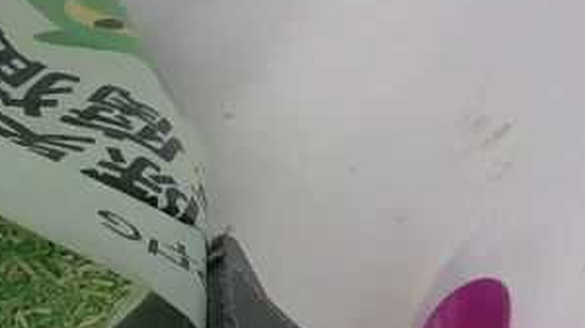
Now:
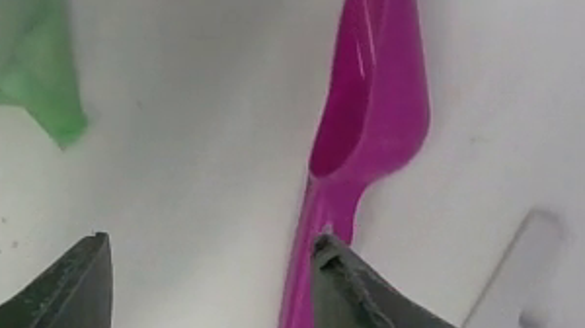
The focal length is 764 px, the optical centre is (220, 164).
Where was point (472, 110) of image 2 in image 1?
out of view
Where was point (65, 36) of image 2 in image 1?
hidden
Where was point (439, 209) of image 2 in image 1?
out of view
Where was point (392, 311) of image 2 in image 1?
on the gripper
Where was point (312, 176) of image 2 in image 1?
out of view
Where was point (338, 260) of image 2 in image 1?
on the gripper
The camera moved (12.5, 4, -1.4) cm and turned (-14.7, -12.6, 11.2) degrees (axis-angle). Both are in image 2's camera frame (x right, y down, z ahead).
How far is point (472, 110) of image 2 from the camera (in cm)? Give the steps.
Match in image 1: out of view, so can't triangulate
Depth by eye ≈ 38.7 cm
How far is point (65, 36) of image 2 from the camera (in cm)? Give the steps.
Match in image 1: hidden, so can't triangulate
Depth by eye ≈ 36.8 cm
